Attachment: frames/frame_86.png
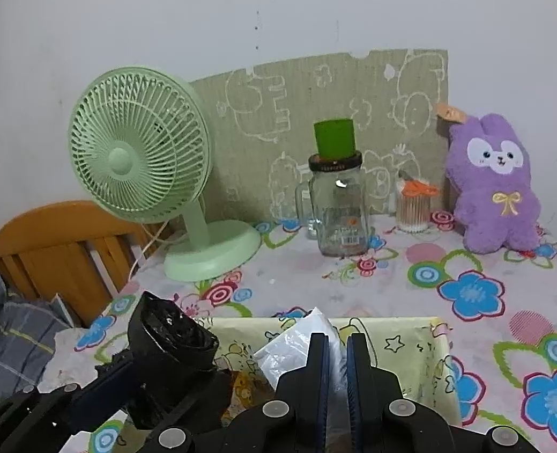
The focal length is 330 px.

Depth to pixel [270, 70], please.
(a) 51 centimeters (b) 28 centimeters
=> (a) 51 centimeters
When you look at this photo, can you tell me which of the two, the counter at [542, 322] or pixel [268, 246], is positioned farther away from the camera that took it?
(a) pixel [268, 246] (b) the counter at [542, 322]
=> (a) pixel [268, 246]
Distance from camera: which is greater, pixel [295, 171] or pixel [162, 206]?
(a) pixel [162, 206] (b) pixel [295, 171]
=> (b) pixel [295, 171]
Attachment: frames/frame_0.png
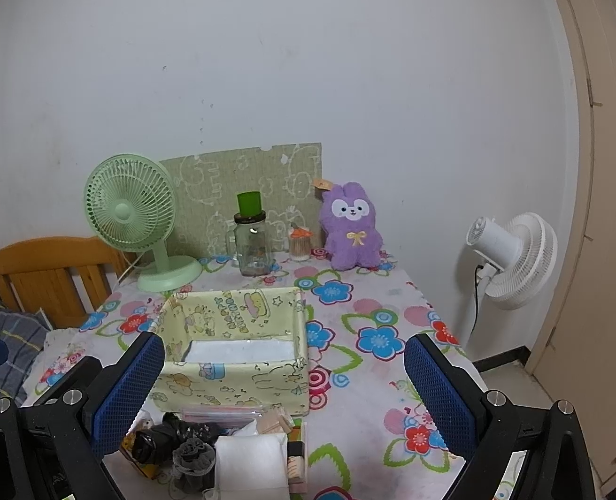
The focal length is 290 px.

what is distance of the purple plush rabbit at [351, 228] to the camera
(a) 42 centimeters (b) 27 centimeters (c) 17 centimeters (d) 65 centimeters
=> (d) 65 centimeters
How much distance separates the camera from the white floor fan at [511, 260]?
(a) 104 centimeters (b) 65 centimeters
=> (b) 65 centimeters
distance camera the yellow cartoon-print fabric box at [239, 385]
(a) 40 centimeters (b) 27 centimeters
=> (b) 27 centimeters
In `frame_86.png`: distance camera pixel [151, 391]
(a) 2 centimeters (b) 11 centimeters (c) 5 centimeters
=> (b) 11 centimeters
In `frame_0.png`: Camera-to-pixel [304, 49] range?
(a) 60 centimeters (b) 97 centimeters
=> (a) 60 centimeters
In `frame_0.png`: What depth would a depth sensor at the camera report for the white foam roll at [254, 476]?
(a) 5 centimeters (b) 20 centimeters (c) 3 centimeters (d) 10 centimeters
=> (b) 20 centimeters
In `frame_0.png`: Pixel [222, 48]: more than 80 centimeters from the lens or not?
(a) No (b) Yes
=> (a) No
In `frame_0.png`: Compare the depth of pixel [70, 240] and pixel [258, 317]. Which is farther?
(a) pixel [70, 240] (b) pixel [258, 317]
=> (a) pixel [70, 240]
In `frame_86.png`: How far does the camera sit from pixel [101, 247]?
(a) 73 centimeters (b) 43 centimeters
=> (a) 73 centimeters
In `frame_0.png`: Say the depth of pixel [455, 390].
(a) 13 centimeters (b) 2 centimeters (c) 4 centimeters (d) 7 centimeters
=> (d) 7 centimeters
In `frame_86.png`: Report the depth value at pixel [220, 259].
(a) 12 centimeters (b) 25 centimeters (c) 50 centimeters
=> (c) 50 centimeters
